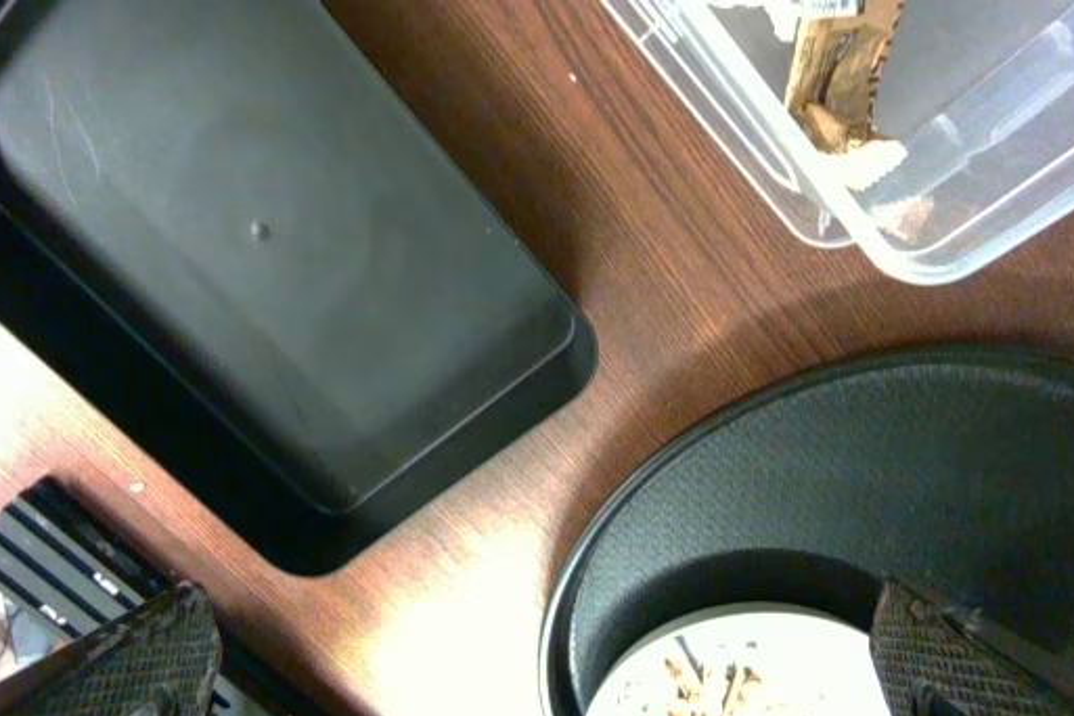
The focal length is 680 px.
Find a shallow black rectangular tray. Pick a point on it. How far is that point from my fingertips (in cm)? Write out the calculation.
Where the fingertips would meet: at (540, 618), depth ≈ 9.5 cm
Shallow black rectangular tray: at (168, 176), depth ≈ 29.1 cm
Forward = object depth − fingertip depth = 29.1 − 9.5 = 19.6 cm
Right of the fingertips ≈ -16.2 cm
Down from the fingertips ≈ -12.0 cm
Total distance = √(forward² + right² + down²) = √(19.6² + (-16.2)² + (-12.0)²) = 28.1 cm
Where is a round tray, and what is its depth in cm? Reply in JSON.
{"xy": [989, 472], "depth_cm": 32.1}
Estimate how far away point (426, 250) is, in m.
0.296
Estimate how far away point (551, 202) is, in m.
0.289
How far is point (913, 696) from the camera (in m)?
0.085
